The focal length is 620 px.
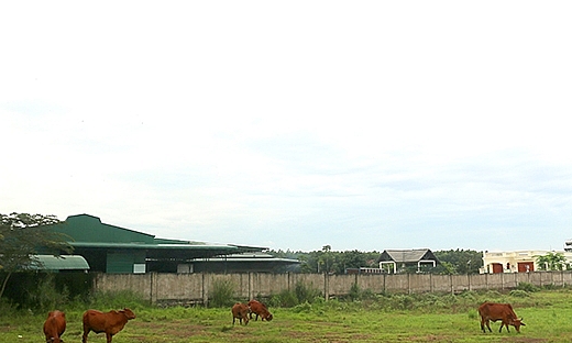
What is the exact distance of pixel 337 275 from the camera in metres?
34.2

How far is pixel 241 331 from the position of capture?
18.2m

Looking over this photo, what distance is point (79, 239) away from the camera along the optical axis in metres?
36.0

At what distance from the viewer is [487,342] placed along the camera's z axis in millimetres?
14926

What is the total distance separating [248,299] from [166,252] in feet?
35.3

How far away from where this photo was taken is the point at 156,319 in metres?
22.3

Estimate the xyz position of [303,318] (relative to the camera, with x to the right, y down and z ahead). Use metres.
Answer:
(0.64, 5.59, 23.34)

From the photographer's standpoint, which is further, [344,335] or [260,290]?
[260,290]

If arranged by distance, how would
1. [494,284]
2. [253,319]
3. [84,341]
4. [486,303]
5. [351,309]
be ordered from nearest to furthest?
[84,341] < [486,303] < [253,319] < [351,309] < [494,284]

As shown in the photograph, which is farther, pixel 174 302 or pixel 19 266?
pixel 174 302

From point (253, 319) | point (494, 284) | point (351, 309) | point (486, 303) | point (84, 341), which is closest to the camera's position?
point (84, 341)

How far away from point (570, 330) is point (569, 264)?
62.3 meters

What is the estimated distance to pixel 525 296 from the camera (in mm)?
37836

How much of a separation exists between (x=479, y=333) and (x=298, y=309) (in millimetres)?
11194

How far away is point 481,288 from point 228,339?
3169 cm

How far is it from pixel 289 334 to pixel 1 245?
1211 cm

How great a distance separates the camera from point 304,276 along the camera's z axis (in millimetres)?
32571

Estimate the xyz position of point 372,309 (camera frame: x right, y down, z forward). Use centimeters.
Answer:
(398, 640, 2857)

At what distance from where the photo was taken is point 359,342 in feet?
49.1

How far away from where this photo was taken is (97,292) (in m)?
25.6

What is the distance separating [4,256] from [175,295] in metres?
8.13

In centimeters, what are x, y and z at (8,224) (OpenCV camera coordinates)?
(-1074, 207, 2343)

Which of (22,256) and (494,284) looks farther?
(494,284)
